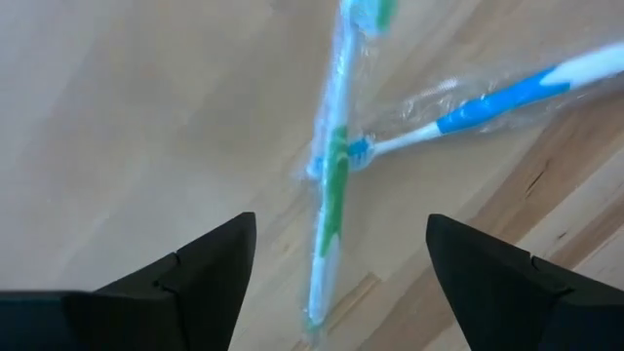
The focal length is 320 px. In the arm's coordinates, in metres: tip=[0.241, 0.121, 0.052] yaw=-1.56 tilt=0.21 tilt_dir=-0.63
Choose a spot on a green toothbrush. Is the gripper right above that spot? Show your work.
Green toothbrush: pixel (331, 185)
Going straight down, the gripper lands at: (327, 207)
Error right in the picture ≈ 0.002 m
Error up in the picture ≈ 0.010 m
Picture right, in the arm's axes = (cos(yaw), sin(yaw)) = (cos(-1.56), sin(-1.56)) = (0.011, -1.000)
Picture up, in the arm's axes = (-sin(yaw), cos(yaw)) = (1.000, 0.011)
Move = error right × picture right + error up × picture up = 0.002 × (0.011, -1.000) + 0.010 × (1.000, 0.011) = (0.010, -0.002) m
Target = tip + move = (0.241, 0.121) + (0.010, -0.002) = (0.251, 0.119) m
Length of the move = √(0.010² + (-0.002)²) = 0.010 m
Lined up (within 0.02 m)? 0.010 < 0.02, so yes
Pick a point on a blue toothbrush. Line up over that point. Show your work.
Blue toothbrush: pixel (487, 101)
Going straight down, the gripper lands at: (327, 207)
Error right in the picture ≈ 0.077 m
Error up in the picture ≈ 0.047 m
Picture right, in the arm's axes = (cos(yaw), sin(yaw)) = (cos(-1.56), sin(-1.56)) = (0.011, -1.000)
Picture up, in the arm's axes = (-sin(yaw), cos(yaw)) = (1.000, 0.011)
Move = error right × picture right + error up × picture up = 0.077 × (0.011, -1.000) + 0.047 × (1.000, 0.011) = (0.048, -0.076) m
Target = tip + move = (0.241, 0.121) + (0.048, -0.076) = (0.289, 0.045) m
Length of the move = √(0.048² + (-0.076)²) = 0.090 m
Lined up before moving (within 0.02 m)? 0.090 ≥ 0.02, so no
